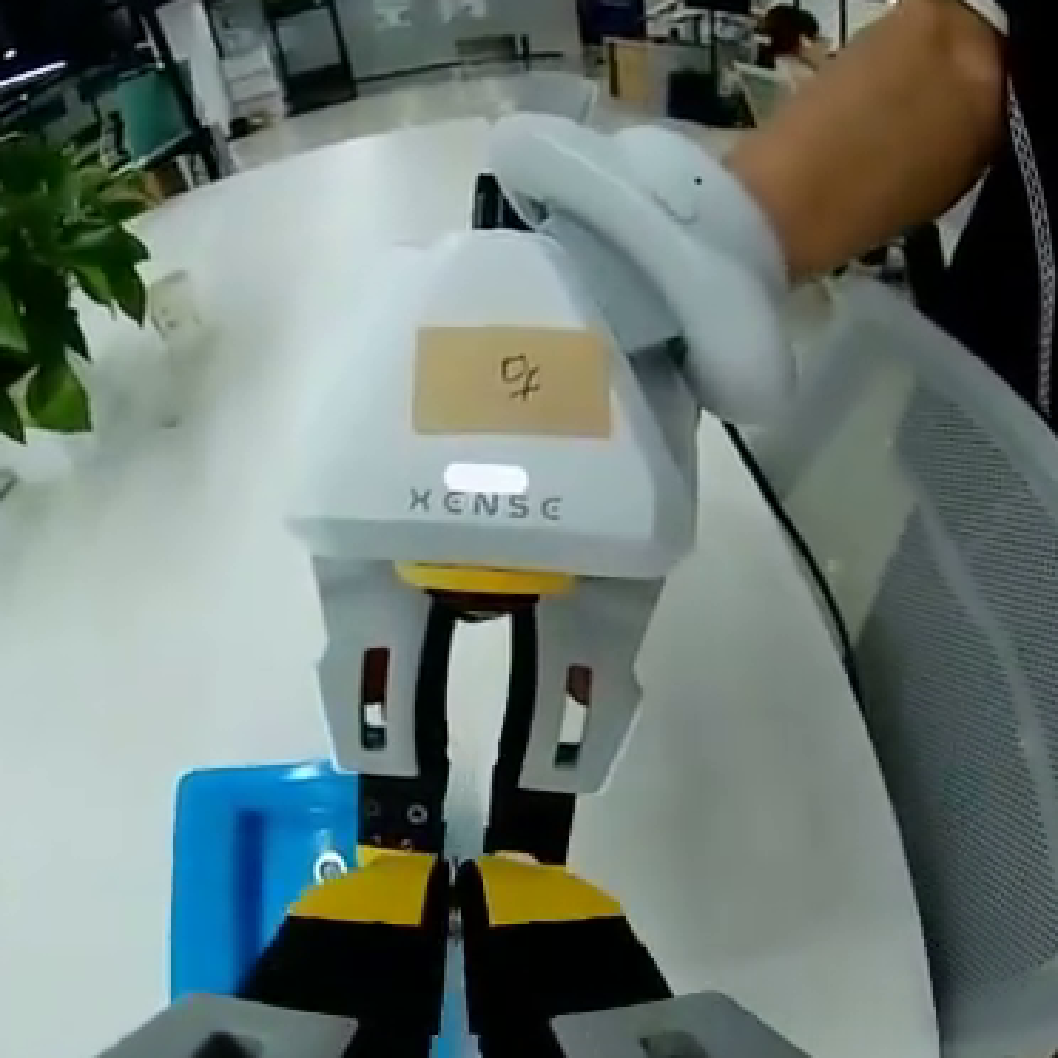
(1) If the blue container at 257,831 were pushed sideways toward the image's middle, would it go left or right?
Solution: right
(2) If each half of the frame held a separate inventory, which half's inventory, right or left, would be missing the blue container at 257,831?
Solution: right
